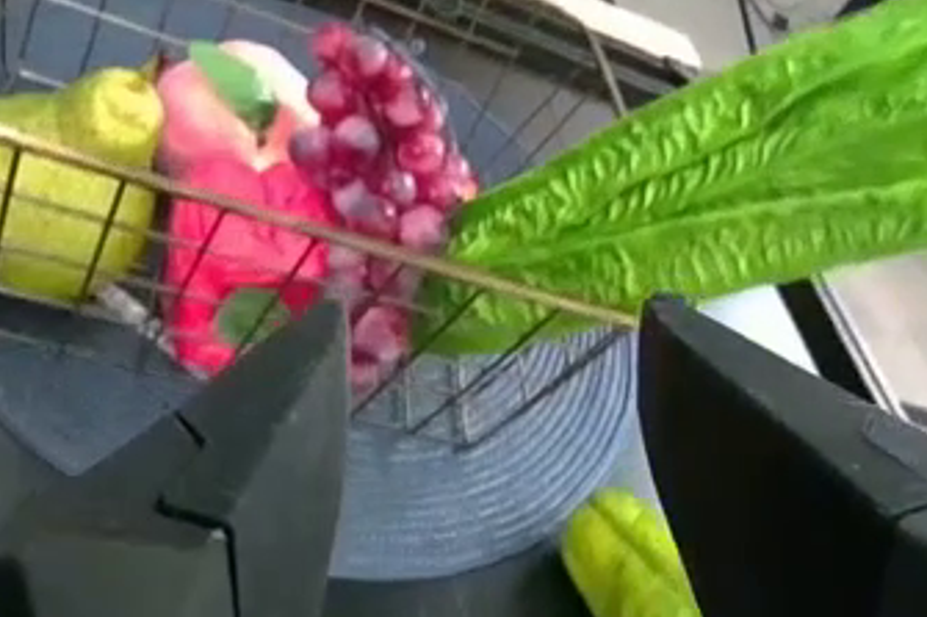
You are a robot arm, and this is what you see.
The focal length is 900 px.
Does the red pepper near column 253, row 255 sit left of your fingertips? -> yes
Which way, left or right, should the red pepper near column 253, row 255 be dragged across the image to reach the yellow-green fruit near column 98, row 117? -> left
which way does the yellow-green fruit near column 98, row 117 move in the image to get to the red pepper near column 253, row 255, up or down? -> down
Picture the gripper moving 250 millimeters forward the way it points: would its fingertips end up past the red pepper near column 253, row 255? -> yes
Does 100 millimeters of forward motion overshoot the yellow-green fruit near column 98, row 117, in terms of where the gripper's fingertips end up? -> no
